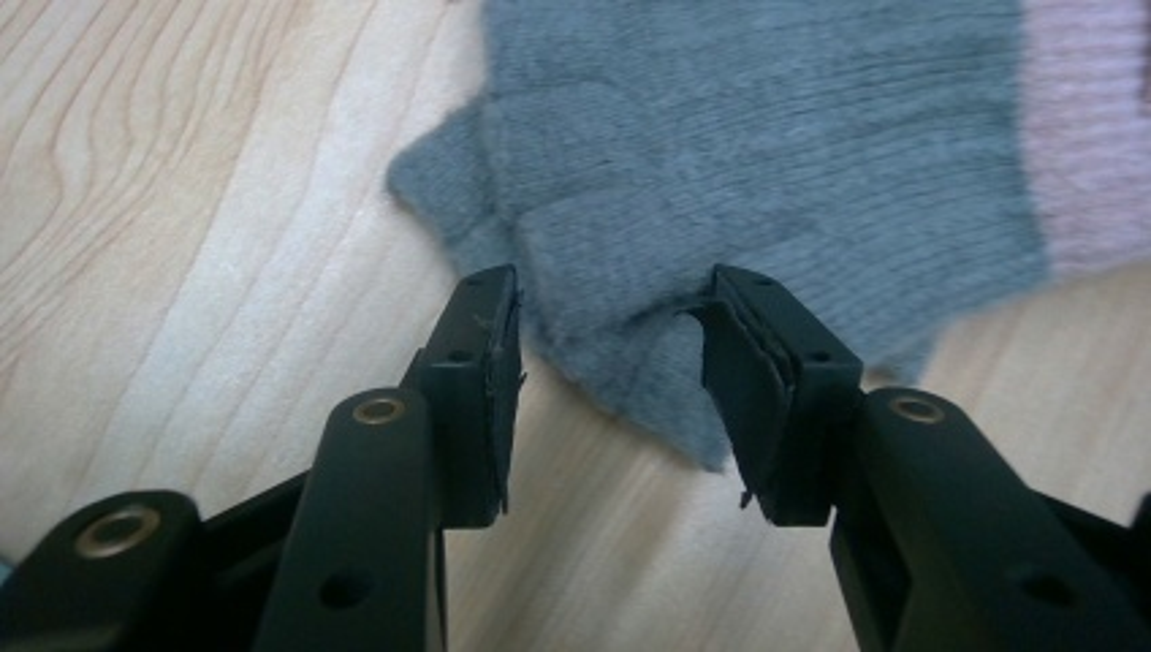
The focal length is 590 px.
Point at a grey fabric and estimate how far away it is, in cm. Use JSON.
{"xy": [761, 150], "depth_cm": 11.1}
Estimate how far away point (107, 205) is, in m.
0.126
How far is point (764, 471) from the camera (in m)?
0.080
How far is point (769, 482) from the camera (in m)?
0.079
